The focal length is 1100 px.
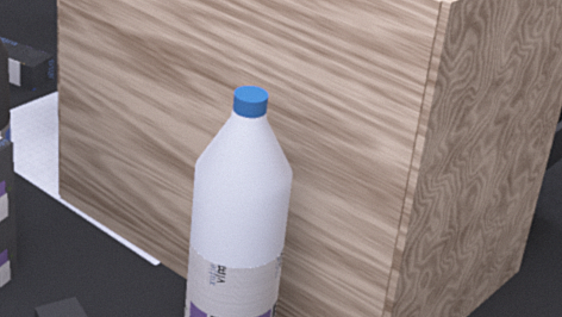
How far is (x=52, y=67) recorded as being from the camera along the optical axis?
1569mm

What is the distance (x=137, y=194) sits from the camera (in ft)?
4.024

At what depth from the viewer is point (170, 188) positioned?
118.4 centimetres

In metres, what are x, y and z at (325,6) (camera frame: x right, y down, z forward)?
(0.039, -0.132, 0.953)

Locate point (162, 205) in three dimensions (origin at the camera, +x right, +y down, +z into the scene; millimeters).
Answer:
(-129, 51, 1204)

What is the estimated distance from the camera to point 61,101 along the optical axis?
125.7 cm

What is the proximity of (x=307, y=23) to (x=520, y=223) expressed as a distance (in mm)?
405

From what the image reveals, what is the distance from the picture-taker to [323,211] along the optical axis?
1.047 meters

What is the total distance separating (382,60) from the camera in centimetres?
93.4

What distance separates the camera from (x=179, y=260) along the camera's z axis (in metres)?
1.220

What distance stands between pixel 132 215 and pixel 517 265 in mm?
447

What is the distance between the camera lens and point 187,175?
3.799ft

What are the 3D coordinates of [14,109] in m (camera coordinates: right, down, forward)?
(-0.363, -0.067, 1.495)

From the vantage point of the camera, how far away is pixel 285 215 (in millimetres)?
1001
